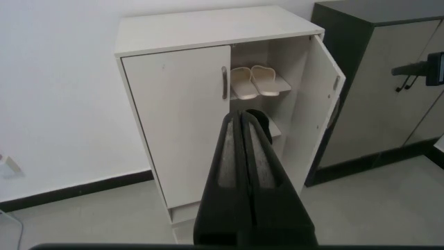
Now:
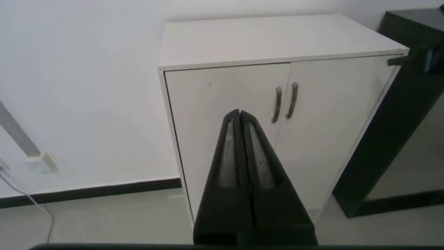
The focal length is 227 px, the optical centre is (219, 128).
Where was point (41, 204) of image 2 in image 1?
[9, 212]
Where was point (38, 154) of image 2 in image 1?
[1, 158]
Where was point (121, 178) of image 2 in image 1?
[92, 176]
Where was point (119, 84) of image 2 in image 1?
[81, 80]
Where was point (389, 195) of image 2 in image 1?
[337, 162]
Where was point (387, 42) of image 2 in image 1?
[308, 25]
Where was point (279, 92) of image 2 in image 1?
[224, 70]
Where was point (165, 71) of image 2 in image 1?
[122, 58]
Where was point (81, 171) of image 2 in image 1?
[49, 173]
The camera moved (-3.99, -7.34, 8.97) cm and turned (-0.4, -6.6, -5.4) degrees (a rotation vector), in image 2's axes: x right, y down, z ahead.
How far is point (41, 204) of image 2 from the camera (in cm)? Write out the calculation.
Same point in image 1: (9, 212)
Lens distortion: small
With the camera's turn undone = (9, 212) rotated by (0.4, 6.6, 5.4) degrees = (47, 186)
Parallax in y = 186 - 204 = -18 px
Pixels from centre = 186 - 128 = 58 px
Depth = (focal length * move down - pixels from centre * move ahead) / parallax = (227 * (-7.34) - 58 * 8.97) / (-18) = (-1666.18 - 520.26) / (-18) = -2186.44 / (-18) = 121.5 cm
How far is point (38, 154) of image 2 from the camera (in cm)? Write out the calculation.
Same point in image 1: (1, 158)
Lens distortion: small
With the camera's turn undone = (1, 158) rotated by (0.4, 6.6, 5.4) degrees = (45, 136)
Parallax in y = 136 - 154 = -18 px
Pixels from centre = 136 - 128 = 8 px
Depth = (focal length * move down - pixels from centre * move ahead) / parallax = (227 * (-7.34) - 8 * 8.97) / (-18) = (-1666.18 - 71.76) / (-18) = -1737.94 / (-18) = 96.6 cm
